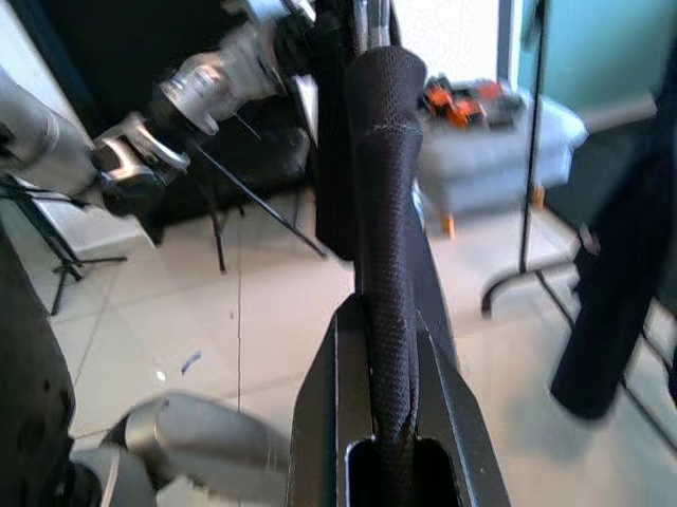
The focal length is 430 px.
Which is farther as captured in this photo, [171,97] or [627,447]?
[627,447]

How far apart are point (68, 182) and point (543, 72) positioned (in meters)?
0.798

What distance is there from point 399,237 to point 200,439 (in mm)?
439

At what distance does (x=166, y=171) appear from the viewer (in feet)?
1.425

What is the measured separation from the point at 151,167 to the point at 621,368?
0.794 meters

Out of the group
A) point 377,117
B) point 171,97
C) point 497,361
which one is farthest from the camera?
point 497,361

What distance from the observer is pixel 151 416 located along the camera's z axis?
0.426 meters

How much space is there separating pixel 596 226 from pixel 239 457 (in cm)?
63.2

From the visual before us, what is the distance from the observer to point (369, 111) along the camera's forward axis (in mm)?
102

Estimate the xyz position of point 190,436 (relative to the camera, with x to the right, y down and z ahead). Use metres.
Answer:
(-0.152, 0.195, 0.434)

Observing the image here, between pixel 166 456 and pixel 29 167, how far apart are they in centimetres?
29.9

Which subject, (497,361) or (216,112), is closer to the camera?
(216,112)

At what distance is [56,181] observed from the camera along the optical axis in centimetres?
39.5

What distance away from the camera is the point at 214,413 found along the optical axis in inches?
18.52

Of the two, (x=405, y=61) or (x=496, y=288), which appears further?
(x=496, y=288)

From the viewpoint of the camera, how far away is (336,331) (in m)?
0.078

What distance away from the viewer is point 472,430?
65 mm

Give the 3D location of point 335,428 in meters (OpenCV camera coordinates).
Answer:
(0.000, 0.027, 0.064)

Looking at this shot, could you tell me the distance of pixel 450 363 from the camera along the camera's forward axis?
77mm

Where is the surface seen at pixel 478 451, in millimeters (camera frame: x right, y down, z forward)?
(21, 30, 62)

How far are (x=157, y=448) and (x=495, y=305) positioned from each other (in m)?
0.914

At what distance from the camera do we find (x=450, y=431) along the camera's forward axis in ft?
0.206

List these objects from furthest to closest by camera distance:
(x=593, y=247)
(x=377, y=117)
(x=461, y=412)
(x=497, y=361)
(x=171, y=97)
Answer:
(x=497, y=361)
(x=593, y=247)
(x=171, y=97)
(x=377, y=117)
(x=461, y=412)
